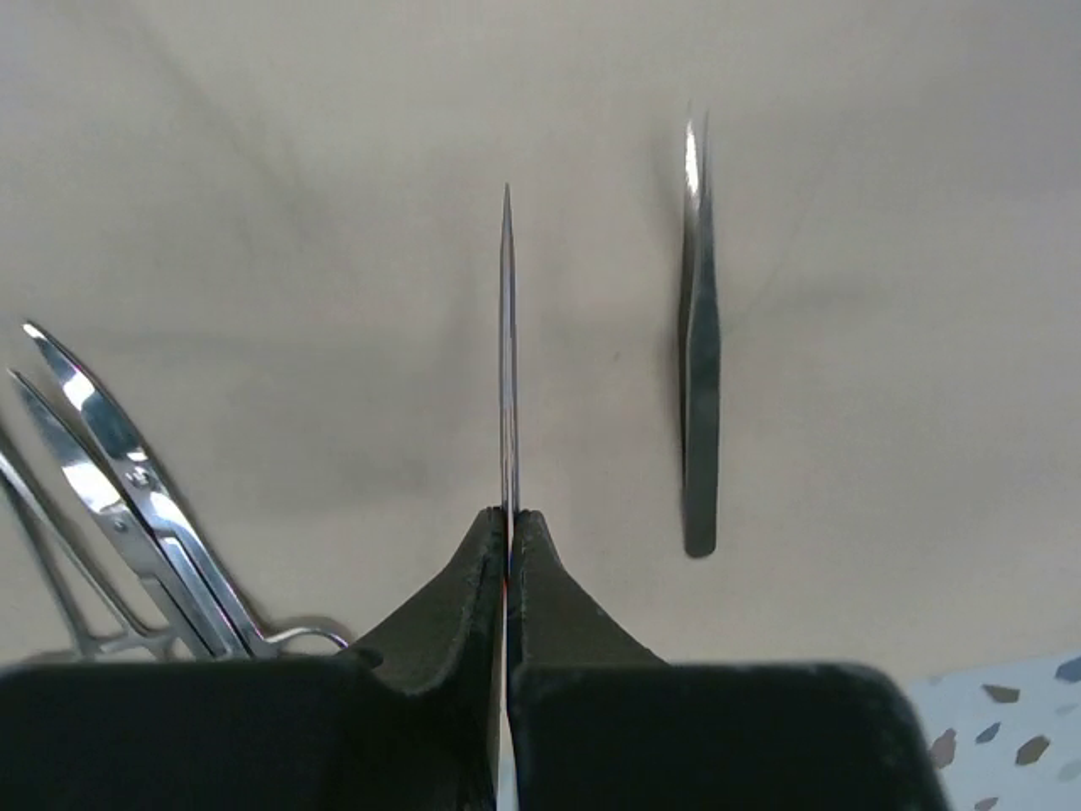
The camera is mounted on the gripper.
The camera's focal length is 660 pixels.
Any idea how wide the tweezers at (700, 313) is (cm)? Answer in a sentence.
A grasp on the tweezers at (700, 313) requires a jaw opening of about 1.2 cm.
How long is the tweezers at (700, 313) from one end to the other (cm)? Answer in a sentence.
At its longest, the tweezers at (700, 313) measures roughly 12.4 cm.
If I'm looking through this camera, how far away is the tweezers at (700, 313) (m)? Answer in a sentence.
Along the camera's viewing axis, the tweezers at (700, 313) is 0.179 m out.
